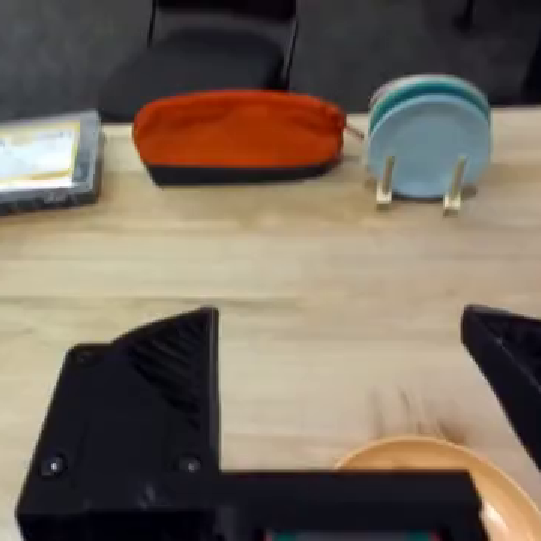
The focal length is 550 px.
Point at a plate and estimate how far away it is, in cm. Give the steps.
Pixel: (432, 129)
Edge pixels: (367, 147), (490, 147)
Span in the image = 490 - 367 = 123 px
Actual span ~ 11.3 cm
Distance from the camera = focal length * actual span / span in the image = 550 * 11.3 / 123 = 50.5 cm
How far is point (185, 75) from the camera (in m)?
1.466
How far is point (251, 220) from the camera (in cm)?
60.5
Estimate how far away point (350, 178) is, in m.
0.619
